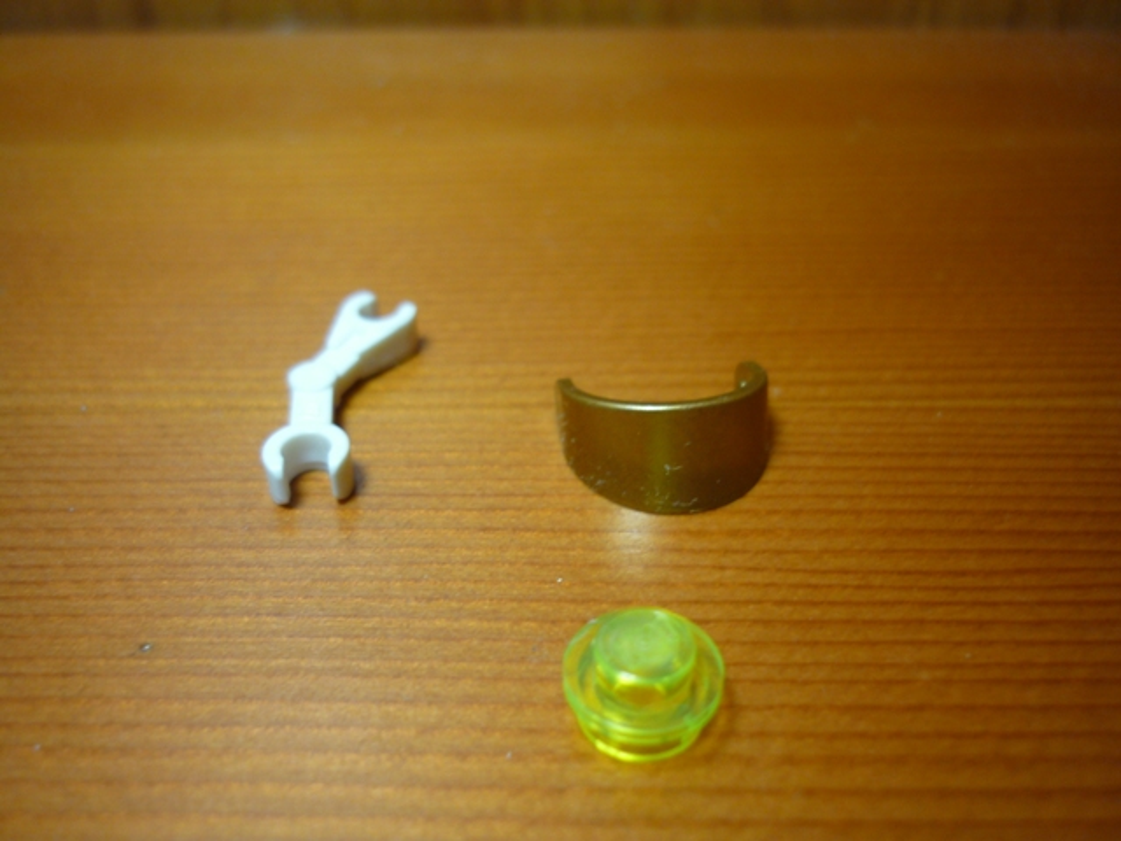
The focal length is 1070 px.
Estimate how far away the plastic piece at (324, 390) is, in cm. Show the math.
Edges: (373, 293), (281, 505)
Real span ≈ 1.6 cm
Span in pixels = √((373 - 281)² + (505 - 293)²) = 231 px
Depth = focal length × real span / span in pixels = 1070 × 1.6 / 231 = 7.4 cm
